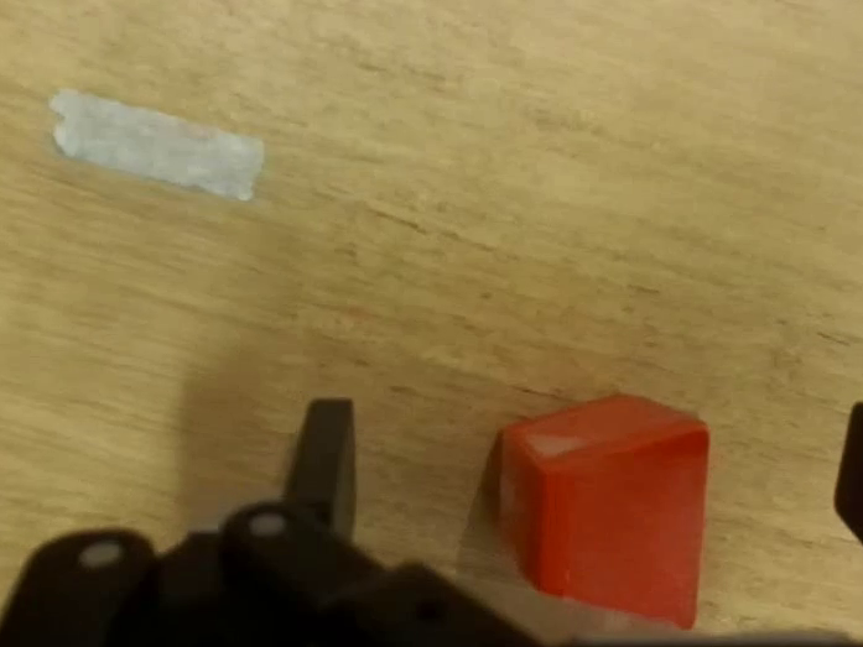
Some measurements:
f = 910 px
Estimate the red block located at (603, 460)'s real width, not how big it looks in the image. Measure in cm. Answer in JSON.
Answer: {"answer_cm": 4.1}
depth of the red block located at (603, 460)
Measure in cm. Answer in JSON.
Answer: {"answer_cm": 17.1}
